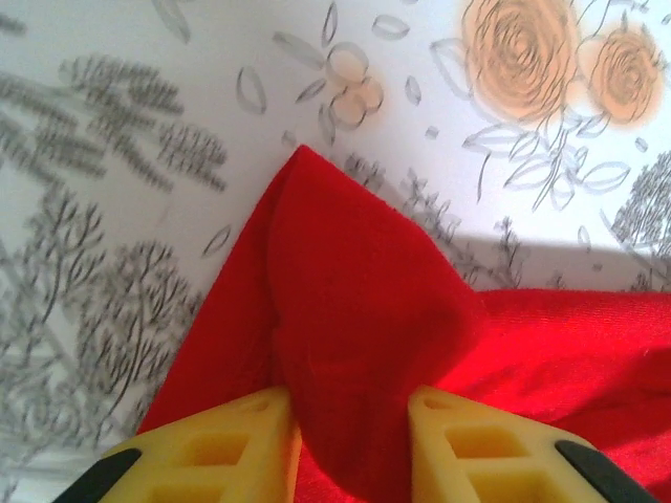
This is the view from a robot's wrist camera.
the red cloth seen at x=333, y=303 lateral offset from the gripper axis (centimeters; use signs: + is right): -0.3
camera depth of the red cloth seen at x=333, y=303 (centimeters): 8.6
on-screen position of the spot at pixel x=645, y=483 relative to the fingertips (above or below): below
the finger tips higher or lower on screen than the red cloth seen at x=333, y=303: lower
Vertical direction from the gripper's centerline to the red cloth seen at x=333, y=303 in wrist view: up
